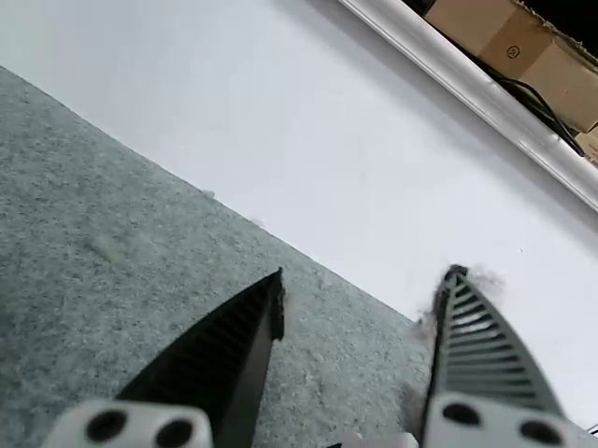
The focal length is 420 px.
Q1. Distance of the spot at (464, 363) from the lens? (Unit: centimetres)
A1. 8.6 centimetres

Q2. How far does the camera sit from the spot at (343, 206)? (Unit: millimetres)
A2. 469 millimetres

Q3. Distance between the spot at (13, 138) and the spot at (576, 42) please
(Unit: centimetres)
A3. 47.0 centimetres

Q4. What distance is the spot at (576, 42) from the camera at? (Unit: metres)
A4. 0.352 metres

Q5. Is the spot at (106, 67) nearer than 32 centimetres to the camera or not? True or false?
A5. false

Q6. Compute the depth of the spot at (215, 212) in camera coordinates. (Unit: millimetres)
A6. 445 millimetres

